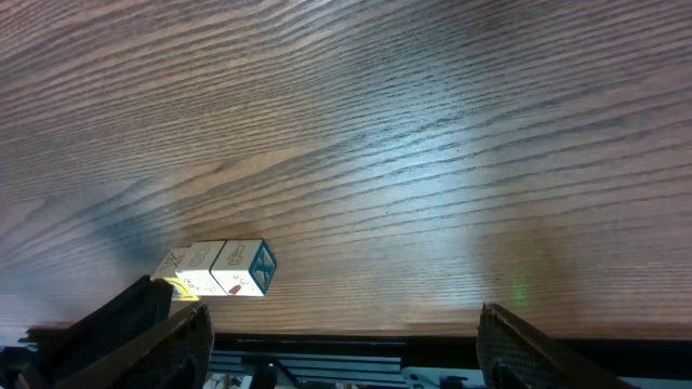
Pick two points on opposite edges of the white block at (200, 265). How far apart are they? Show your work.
Physical size ~ 4.0 cm
Opposite edges: (200, 242), (201, 295)
Size in pixels = sqrt((201 - 200)**2 + (295 - 242)**2) = 53 px
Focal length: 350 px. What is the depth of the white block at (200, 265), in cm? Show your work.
Distance from the camera = focal length * physical size / size in pixels = 350 * 4.0 / 53 = 26.4 cm
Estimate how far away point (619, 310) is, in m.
0.228
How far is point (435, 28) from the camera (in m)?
0.141
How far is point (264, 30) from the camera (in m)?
0.155
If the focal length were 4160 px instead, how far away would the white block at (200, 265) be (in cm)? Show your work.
Distance from the camera = focal length * physical size / size in pixels = 4160 * 4.0 / 53 = 314.0 cm
